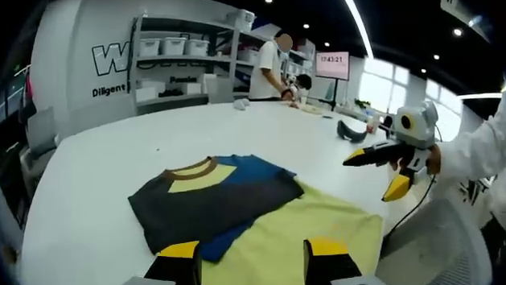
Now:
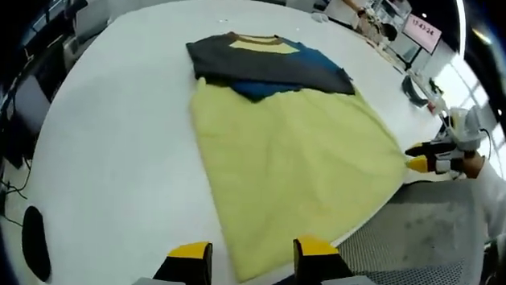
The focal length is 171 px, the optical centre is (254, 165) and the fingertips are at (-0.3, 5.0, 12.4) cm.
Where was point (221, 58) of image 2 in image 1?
[166, 216]
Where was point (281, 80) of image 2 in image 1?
[231, 223]
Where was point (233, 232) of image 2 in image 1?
out of view
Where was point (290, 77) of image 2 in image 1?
[239, 214]
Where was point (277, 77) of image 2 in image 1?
[226, 222]
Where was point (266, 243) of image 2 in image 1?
out of view
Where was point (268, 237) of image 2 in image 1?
out of view
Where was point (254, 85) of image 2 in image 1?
[209, 245]
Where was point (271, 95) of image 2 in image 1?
[229, 247]
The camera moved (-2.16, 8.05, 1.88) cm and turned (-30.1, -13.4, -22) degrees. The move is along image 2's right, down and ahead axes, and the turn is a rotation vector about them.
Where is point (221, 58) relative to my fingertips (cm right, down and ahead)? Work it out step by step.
Match in image 1: (166, 216)
Lens distortion: too large to triangulate
Depth ≈ 24.3 cm
Right of the camera ≈ -5.6 cm
Down from the camera ≈ -18.1 cm
From the fingertips = (right, down, depth) - fingertips = (-5.6, -18.1, 24.3) - (-0.3, 5.0, 12.4) = (-5.3, -23.1, 11.9) cm
Between the fingers? no
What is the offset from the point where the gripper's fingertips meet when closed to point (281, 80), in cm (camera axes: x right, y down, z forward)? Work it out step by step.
Match in image 1: (231, 223)
Lens distortion: too large to triangulate
Depth ≈ 24.2 cm
Right of the camera ≈ 4.2 cm
Down from the camera ≈ -13.4 cm
From the fingertips = (right, down, depth) - fingertips = (4.2, -13.4, 24.2) - (-0.3, 5.0, 12.4) = (4.5, -18.4, 11.8) cm
Between the fingers? no
